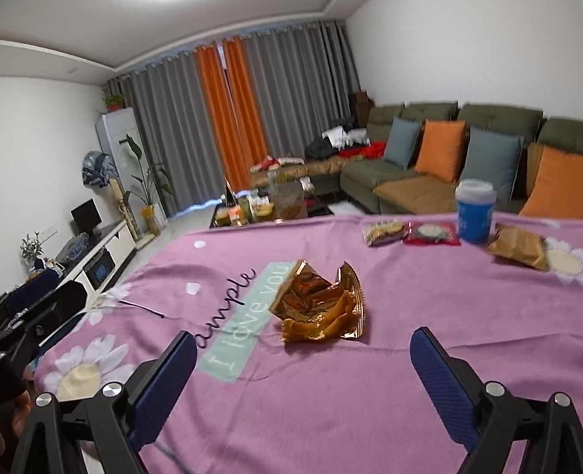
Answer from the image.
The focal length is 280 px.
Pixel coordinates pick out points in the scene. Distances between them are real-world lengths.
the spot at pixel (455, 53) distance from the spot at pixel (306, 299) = 2.27 m
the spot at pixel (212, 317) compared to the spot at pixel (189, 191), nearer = The spot at pixel (212, 317)
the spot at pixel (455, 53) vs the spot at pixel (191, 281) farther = The spot at pixel (455, 53)
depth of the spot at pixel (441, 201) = 1.20 m
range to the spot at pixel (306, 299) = 0.27 m
